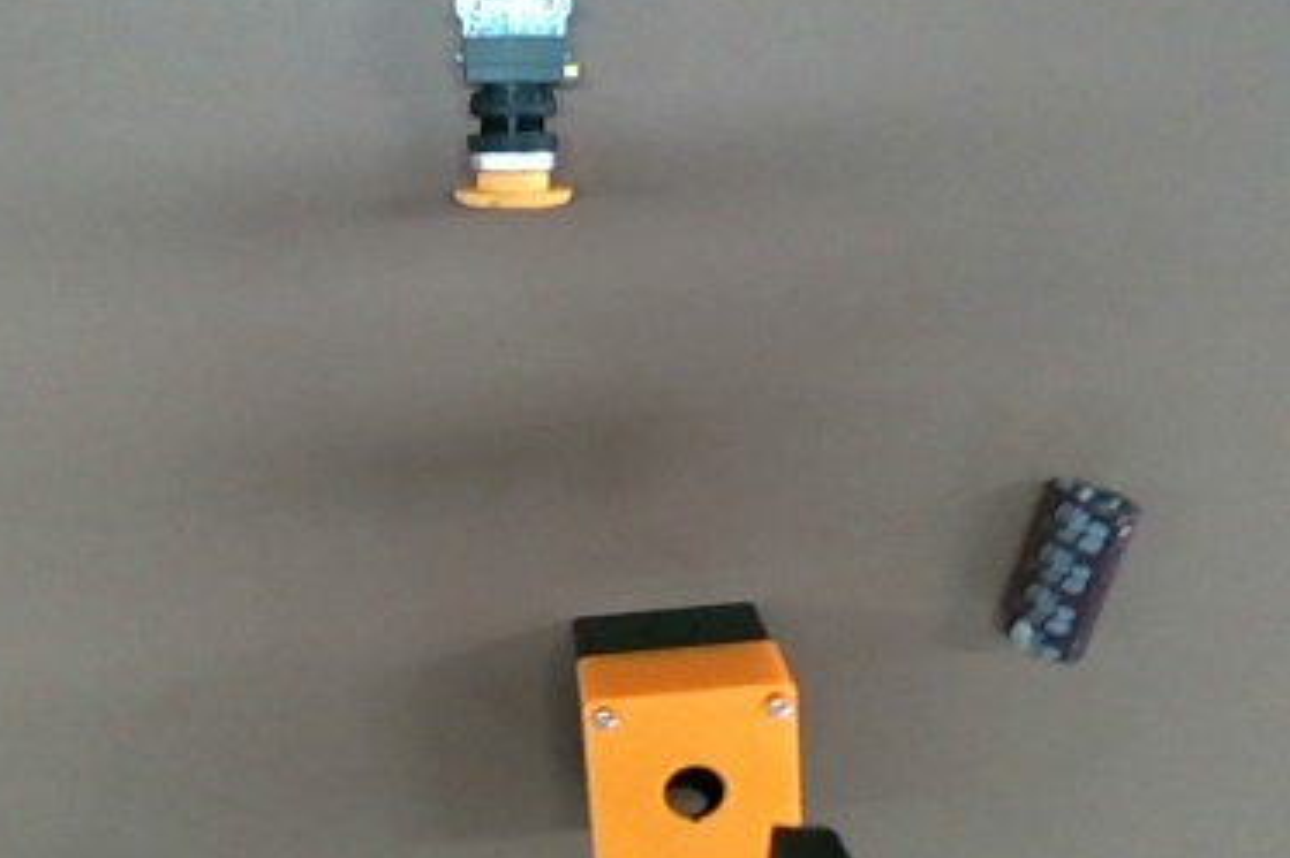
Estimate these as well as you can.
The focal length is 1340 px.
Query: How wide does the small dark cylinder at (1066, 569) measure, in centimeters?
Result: 3.3
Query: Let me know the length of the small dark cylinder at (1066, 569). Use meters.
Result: 0.067
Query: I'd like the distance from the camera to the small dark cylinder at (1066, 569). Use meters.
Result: 0.481
